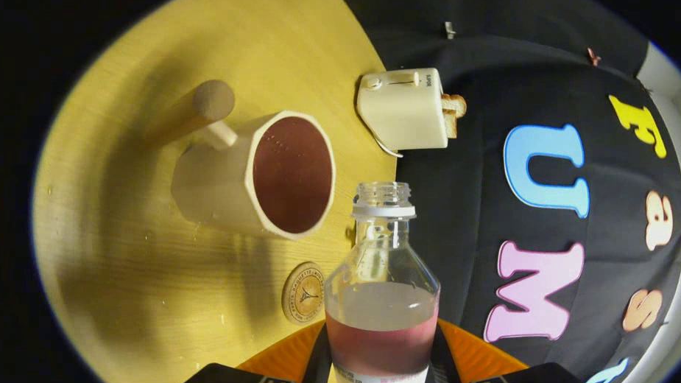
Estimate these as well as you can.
Relative to the camera, is the cream toaster at (403, 109) farther off than the round coaster at (303, 292)?
A) No
B) Yes
B) Yes
Okay, how far behind the spot at pixel (403, 335) does the spot at pixel (577, 224) sit?
A) 35.3 centimeters
B) 18.7 centimeters
A) 35.3 centimeters
the depth at the spot at pixel (308, 233)?
A) 12.9 centimeters
B) 7.1 centimeters
C) 23.7 centimeters
D) 3.9 centimeters
A) 12.9 centimeters
From the camera's viewpoint, is the spot at pixel (432, 146) closer in than the spot at pixel (406, 336)?
A) Yes
B) No
B) No
So how far away from us is the spot at pixel (562, 312) in this picture?
A) 19.5 centimeters
B) 38.5 centimeters
B) 38.5 centimeters
Could you estimate how far the spot at pixel (252, 334) is from the camera?
A) 10.0 centimeters
B) 18.3 centimeters
B) 18.3 centimeters
How far apart, point to point, are the cream toaster at (403, 109) and the round coaster at (303, 292)?
A) 36.1 centimeters
B) 56.5 centimeters
A) 36.1 centimeters
Measure how far the spot at pixel (403, 335) and the spot at pixel (562, 312) are from each other.
A) 124.1 centimeters
B) 75.4 centimeters
B) 75.4 centimeters
